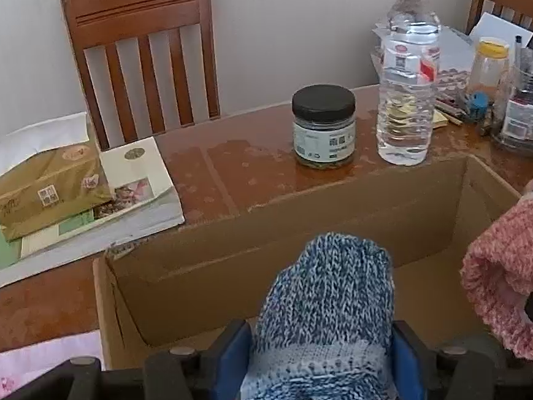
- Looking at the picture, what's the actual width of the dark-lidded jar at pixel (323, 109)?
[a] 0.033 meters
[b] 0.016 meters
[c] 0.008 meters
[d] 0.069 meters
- [d]
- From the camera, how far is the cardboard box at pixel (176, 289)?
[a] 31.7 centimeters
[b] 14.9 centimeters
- [a]
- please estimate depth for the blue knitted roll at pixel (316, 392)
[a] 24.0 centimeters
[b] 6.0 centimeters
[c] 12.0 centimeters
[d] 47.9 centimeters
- [c]
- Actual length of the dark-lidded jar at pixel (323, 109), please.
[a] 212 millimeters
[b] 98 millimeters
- [b]
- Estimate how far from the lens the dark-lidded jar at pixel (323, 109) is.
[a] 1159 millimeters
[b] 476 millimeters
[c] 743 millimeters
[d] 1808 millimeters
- [b]
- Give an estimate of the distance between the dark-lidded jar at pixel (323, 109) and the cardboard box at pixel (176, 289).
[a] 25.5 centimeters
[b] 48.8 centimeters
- [a]
